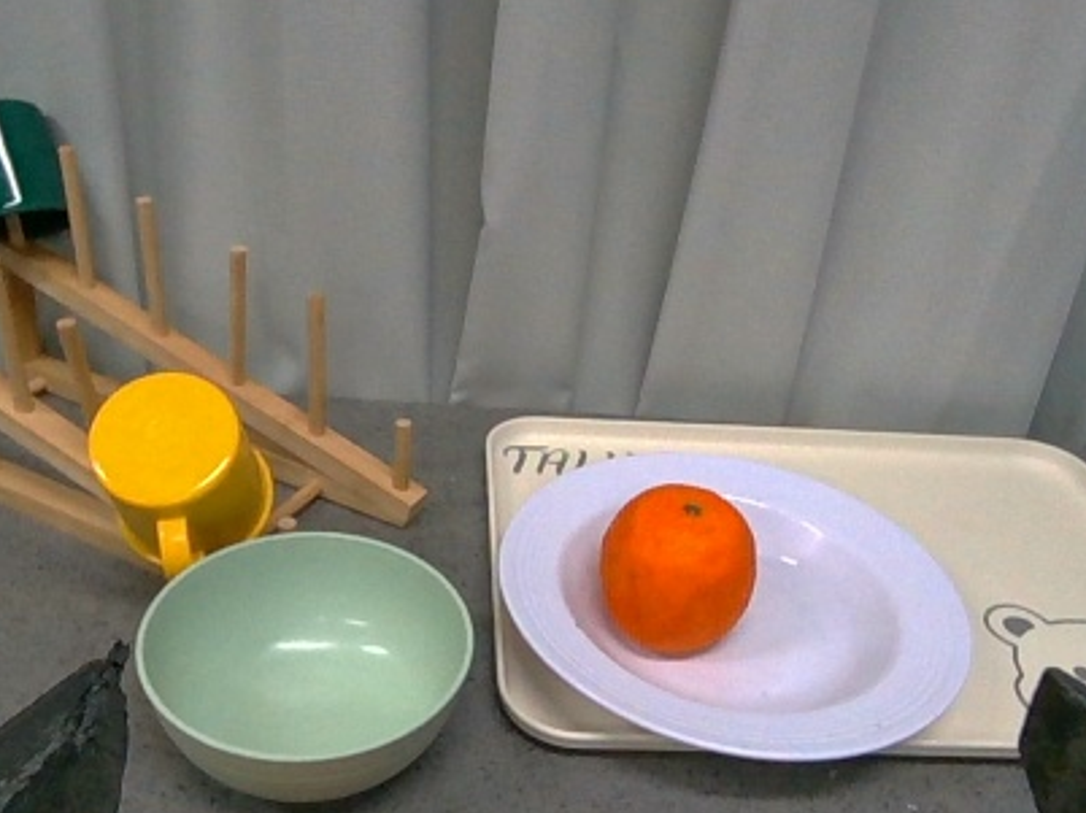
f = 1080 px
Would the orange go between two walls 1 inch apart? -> Nope
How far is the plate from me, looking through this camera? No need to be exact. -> 21 inches
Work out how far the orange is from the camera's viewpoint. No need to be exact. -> 19 inches
